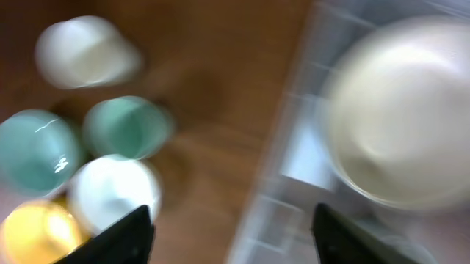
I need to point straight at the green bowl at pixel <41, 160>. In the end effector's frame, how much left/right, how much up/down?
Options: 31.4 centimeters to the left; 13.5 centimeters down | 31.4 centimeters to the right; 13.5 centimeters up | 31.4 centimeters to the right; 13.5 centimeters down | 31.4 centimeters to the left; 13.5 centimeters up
31.4 centimeters to the left; 13.5 centimeters down
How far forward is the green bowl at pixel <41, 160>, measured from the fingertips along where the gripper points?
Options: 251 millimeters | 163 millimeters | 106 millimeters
251 millimeters
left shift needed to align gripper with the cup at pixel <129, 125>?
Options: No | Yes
Yes
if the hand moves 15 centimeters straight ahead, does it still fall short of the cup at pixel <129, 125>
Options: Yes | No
Yes
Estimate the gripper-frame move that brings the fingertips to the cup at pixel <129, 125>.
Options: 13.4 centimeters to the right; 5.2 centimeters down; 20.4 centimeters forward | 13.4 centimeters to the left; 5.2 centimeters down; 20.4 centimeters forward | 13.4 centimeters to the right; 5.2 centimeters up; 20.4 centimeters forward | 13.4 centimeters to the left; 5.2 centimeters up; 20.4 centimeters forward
13.4 centimeters to the left; 5.2 centimeters down; 20.4 centimeters forward
